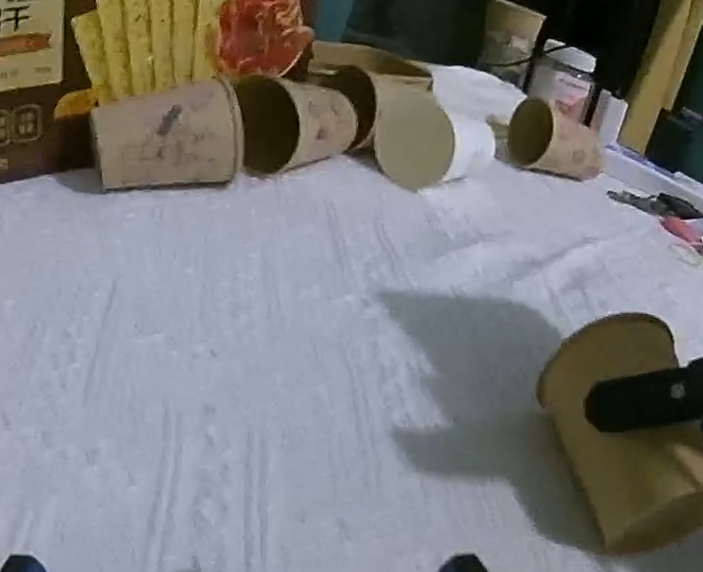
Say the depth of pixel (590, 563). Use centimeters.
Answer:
21cm.
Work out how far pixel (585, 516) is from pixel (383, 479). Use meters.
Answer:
The distance is about 0.09m.
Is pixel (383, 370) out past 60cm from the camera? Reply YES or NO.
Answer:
NO
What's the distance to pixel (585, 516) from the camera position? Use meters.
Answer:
Looks like 0.23m.
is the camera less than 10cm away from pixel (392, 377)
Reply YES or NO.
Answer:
NO
